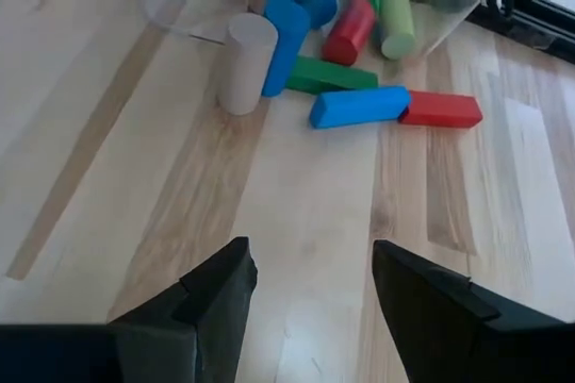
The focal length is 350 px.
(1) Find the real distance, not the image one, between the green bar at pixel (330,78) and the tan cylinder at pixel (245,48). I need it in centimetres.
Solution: About 8.9 centimetres
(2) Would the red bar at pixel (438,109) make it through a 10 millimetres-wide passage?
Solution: No
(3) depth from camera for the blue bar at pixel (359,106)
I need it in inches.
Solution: About 9.9 inches
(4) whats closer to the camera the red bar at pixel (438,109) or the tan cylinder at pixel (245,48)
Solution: The tan cylinder
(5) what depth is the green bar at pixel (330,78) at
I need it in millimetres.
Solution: About 264 millimetres
